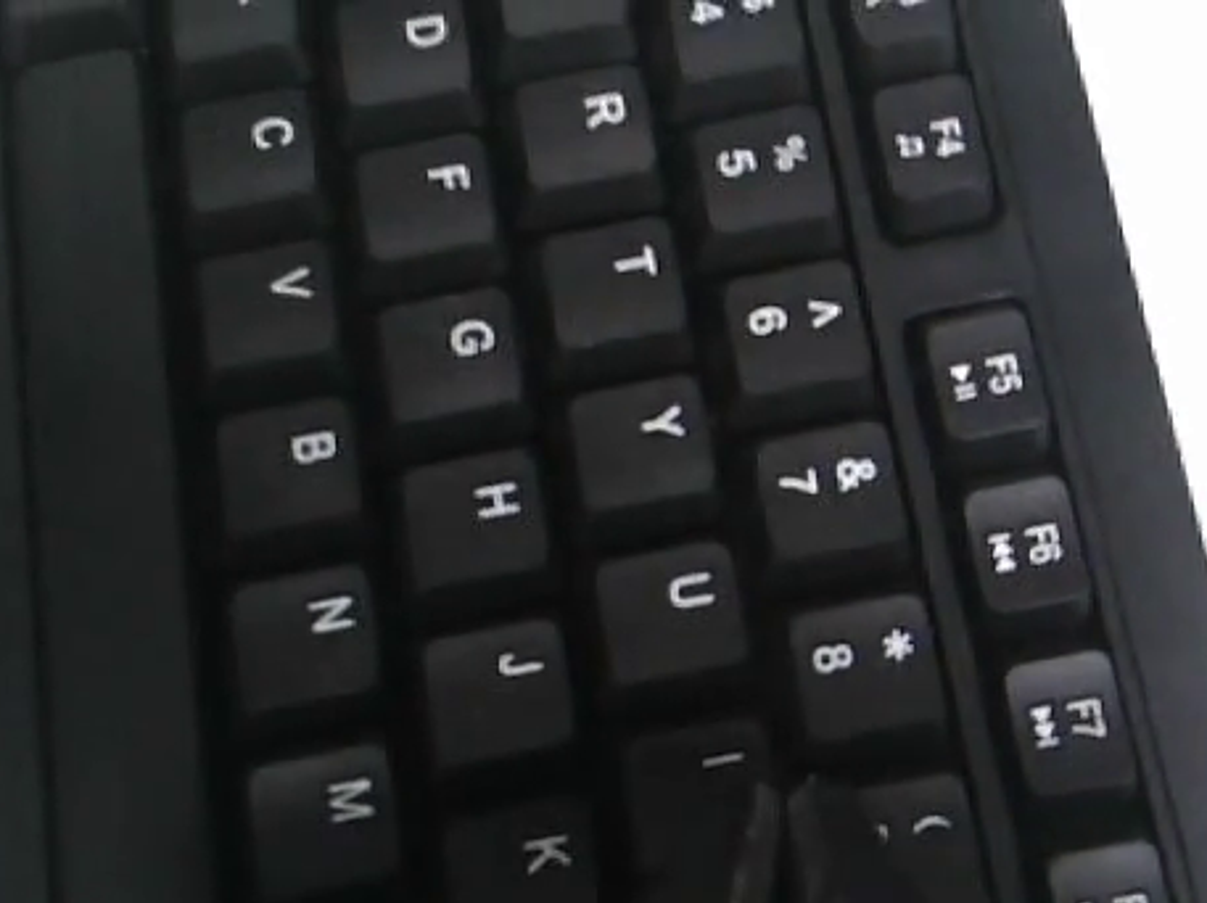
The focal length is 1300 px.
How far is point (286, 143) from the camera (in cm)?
15.0
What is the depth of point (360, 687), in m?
0.137
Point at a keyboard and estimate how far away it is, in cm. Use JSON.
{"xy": [574, 429], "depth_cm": 14.2}
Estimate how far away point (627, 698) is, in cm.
13.6
